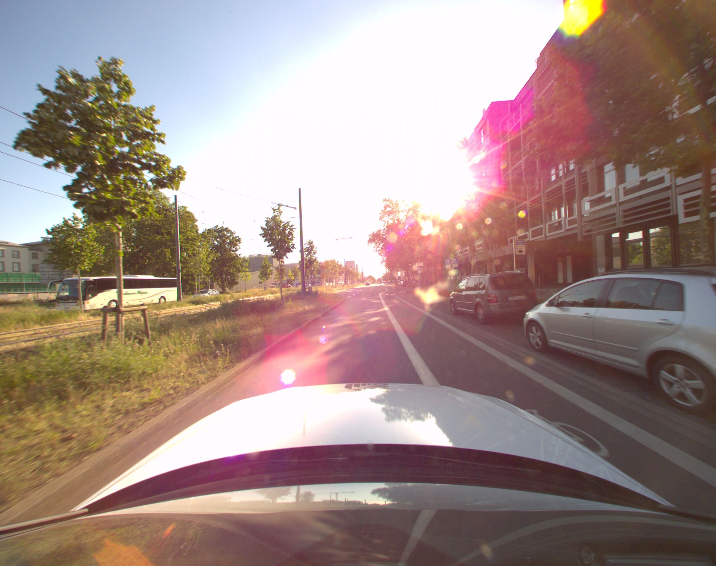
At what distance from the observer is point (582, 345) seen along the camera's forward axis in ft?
14.4

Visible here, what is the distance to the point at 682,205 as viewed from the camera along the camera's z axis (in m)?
11.5

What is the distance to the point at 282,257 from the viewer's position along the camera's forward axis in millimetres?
16359

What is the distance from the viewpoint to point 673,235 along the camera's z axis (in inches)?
473

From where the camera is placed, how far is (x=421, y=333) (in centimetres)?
780

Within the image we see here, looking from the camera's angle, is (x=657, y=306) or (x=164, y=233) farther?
(x=164, y=233)

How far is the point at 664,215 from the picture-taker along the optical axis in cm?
1119

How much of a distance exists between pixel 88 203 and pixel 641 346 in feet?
28.9

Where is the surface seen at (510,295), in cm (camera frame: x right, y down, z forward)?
(461, 44, 836)

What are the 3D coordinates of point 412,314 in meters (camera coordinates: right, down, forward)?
(2.29, 1.50, 12.32)

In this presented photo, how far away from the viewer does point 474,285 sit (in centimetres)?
948

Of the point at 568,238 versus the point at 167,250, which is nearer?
the point at 568,238

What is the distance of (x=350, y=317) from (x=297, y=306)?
4.54 metres

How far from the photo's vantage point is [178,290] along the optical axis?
35084 millimetres

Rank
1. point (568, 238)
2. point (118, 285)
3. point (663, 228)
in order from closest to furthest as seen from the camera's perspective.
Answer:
point (118, 285)
point (663, 228)
point (568, 238)

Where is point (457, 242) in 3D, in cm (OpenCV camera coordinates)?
(599, -242, 1700)

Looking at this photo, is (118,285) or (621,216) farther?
(621,216)

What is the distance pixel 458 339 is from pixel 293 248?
11.4 metres

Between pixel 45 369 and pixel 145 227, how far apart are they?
4940 cm

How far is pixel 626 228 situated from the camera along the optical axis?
14.2 metres

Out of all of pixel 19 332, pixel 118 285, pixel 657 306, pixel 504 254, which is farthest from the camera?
pixel 504 254

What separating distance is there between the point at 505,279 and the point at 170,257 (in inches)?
1740

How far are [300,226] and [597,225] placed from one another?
20652 mm
